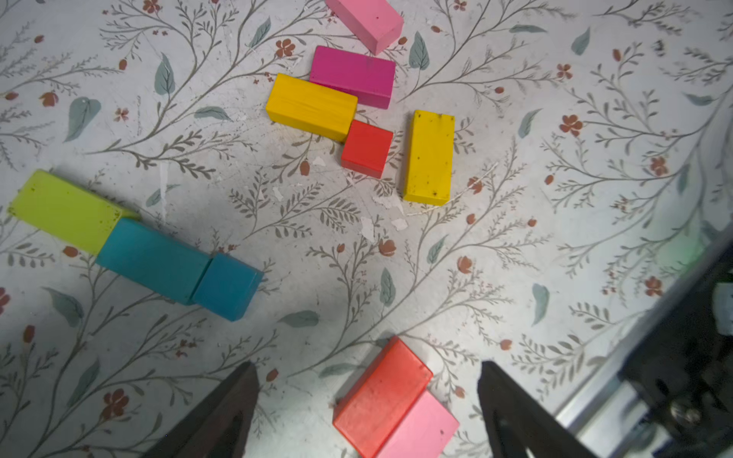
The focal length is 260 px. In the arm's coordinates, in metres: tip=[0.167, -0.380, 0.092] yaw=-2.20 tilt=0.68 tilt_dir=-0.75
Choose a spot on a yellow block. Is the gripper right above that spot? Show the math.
Yellow block: at (309, 107)
Where the gripper would land: (355, 335)
Gap right in the image ~ -0.033 m
Gap up in the image ~ 0.143 m
Image right, in the arm's axes = (cos(yaw), sin(yaw)) = (cos(-2.20), sin(-2.20)) = (-0.589, -0.808)
Image up, in the arm's axes = (-sin(yaw), cos(yaw)) = (0.808, -0.589)
Move = gap right * image right + gap up * image up = -0.033 * (-0.589, -0.808) + 0.143 * (0.808, -0.589) = (0.135, -0.058) m
Target = tip + move = (0.167, -0.380) + (0.135, -0.058) = (0.302, -0.438) m
Distance to move = sqrt(0.135**2 + (-0.058)**2) = 0.147 m
Lined up (within 0.02 m)? 0.147 >= 0.02, so no
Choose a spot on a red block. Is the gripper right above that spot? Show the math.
Red block: at (375, 406)
Where the gripper would land: (355, 335)
Gap right in the image ~ 0.011 m
Gap up in the image ~ -0.036 m
Image right, in the arm's axes = (cos(yaw), sin(yaw)) = (cos(-2.20), sin(-2.20)) = (-0.589, -0.808)
Image up, in the arm's axes = (-sin(yaw), cos(yaw)) = (0.808, -0.589)
Move = gap right * image right + gap up * image up = 0.011 * (-0.589, -0.808) + (-0.036) * (0.808, -0.589) = (-0.036, 0.012) m
Target = tip + move = (0.167, -0.380) + (-0.036, 0.012) = (0.131, -0.368) m
Distance to move = sqrt((-0.036)**2 + 0.012**2) = 0.038 m
Lined up (within 0.02 m)? 0.038 >= 0.02, so no
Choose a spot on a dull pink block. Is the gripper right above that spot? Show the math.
Dull pink block: at (360, 75)
Where the gripper would land: (355, 335)
Gap right in the image ~ 0.002 m
Gap up in the image ~ 0.169 m
Image right, in the arm's axes = (cos(yaw), sin(yaw)) = (cos(-2.20), sin(-2.20)) = (-0.589, -0.808)
Image up, in the arm's axes = (-sin(yaw), cos(yaw)) = (0.808, -0.589)
Move = gap right * image right + gap up * image up = 0.002 * (-0.589, -0.808) + 0.169 * (0.808, -0.589) = (0.135, -0.101) m
Target = tip + move = (0.167, -0.380) + (0.135, -0.101) = (0.302, -0.481) m
Distance to move = sqrt(0.135**2 + (-0.101)**2) = 0.169 m
Lined up (within 0.02 m)? 0.169 >= 0.02, so no
